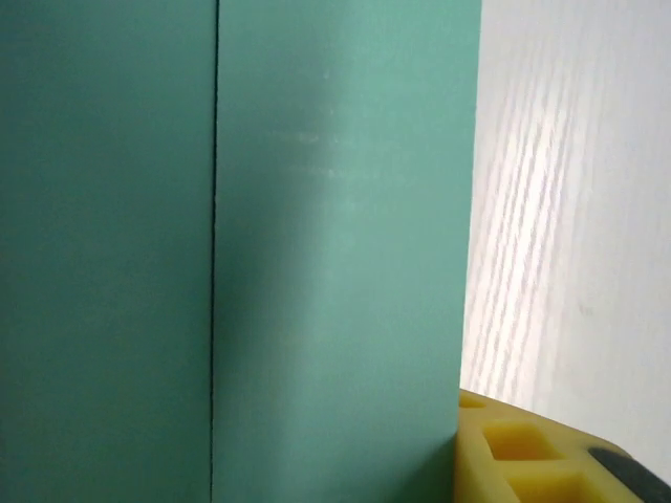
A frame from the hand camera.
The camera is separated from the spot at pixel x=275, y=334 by 0.06 metres.
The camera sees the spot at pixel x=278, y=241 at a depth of 0.06 metres.
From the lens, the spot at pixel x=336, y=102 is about 0.07 metres away.
